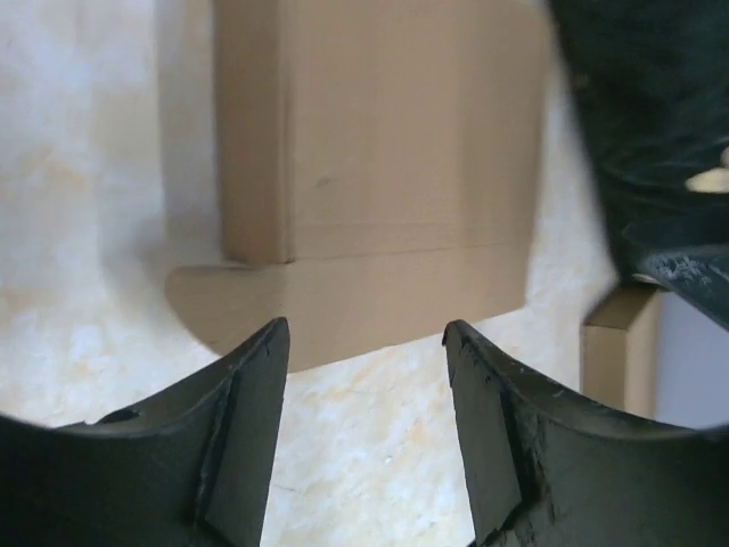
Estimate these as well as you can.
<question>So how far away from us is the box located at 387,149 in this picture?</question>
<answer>25.3 cm.</answer>
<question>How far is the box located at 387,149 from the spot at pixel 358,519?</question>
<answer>29.3 cm.</answer>
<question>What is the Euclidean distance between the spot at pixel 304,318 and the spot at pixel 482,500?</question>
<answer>13.9 cm.</answer>
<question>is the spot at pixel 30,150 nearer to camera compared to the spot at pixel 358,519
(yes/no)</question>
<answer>Yes.</answer>
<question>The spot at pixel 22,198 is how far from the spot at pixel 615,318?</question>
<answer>71.6 cm.</answer>
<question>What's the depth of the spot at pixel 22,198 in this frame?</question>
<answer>18.9 cm.</answer>
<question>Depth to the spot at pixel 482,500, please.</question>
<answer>10.6 cm.</answer>
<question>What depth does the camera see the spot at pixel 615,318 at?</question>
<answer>66.9 cm.</answer>
